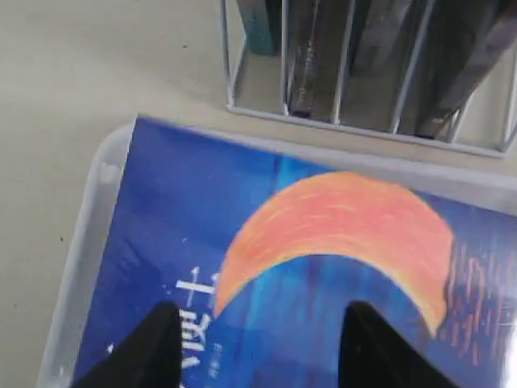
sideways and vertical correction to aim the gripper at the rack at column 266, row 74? 0.003 m right / 0.029 m up.
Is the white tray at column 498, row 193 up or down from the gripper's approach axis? Down.
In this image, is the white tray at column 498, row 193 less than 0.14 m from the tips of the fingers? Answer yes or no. No.
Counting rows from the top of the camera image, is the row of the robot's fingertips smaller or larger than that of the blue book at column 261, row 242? Larger.
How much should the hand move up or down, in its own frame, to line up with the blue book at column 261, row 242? 0.022 m down.
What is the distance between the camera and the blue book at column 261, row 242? 0.221 m.
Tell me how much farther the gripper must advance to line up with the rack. 0.228 m.
